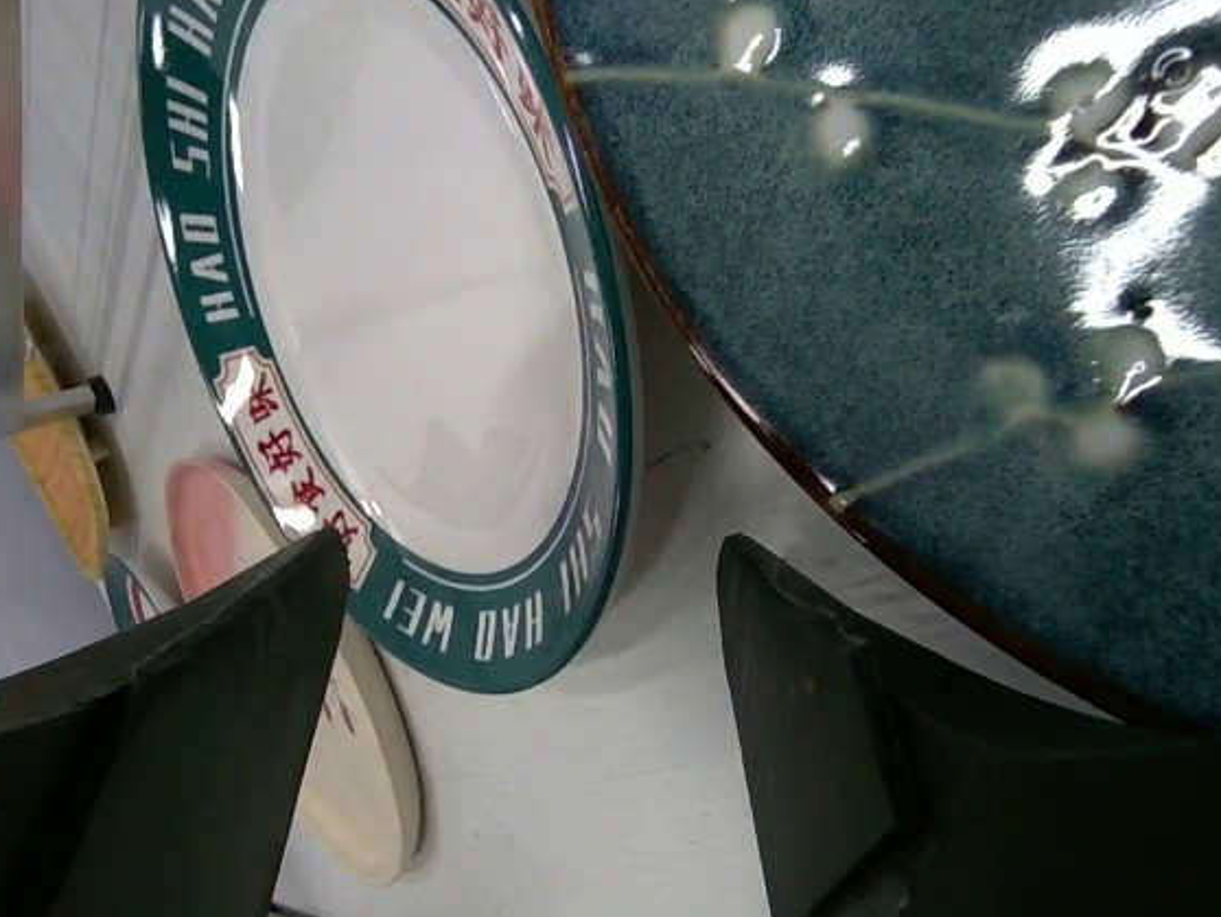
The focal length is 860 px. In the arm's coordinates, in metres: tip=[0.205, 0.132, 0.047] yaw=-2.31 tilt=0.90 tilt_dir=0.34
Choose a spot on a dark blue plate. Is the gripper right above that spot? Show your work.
Dark blue plate: at (933, 176)
Spot straight below the gripper: (605, 519)
Offset right in the image ≈ 0.046 m
Offset up in the image ≈ 0.068 m
Image right, in the arm's axes = (cos(yaw), sin(yaw)) = (cos(-2.31), sin(-2.31)) = (-0.674, -0.739)
Image up, in the arm's axes = (-sin(yaw), cos(yaw)) = (0.739, -0.674)
Move = offset right × image right + offset up × image up = 0.046 × (-0.674, -0.739) + 0.068 × (0.739, -0.674) = (0.019, -0.080) m
Goal = tip + move = (0.205, 0.132) + (0.019, -0.080) = (0.224, 0.052) m
Distance to move = √(0.019² + (-0.080)²) = 0.082 m
Lined up (within 0.02 m)? 0.082 ≥ 0.02, so no
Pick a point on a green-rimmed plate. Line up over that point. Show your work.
Green-rimmed plate: at (388, 252)
Spot straight below the gripper: (605, 519)
Offset right in the image ≈ -0.095 m
Offset up in the image ≈ 0.027 m
Image right, in the arm's axes = (cos(yaw), sin(yaw)) = (cos(-2.31), sin(-2.31)) = (-0.674, -0.739)
Image up, in the arm's axes = (-sin(yaw), cos(yaw)) = (0.739, -0.674)
Move = offset right × image right + offset up × image up = -0.095 × (-0.674, -0.739) + 0.027 × (0.739, -0.674) = (0.084, 0.052) m
Goal = tip + move = (0.205, 0.132) + (0.084, 0.052) = (0.289, 0.184) m
Distance to move = √(0.084² + 0.052²) = 0.099 m
Already lined up (within 0.02 m)? 0.099 ≥ 0.02, so no
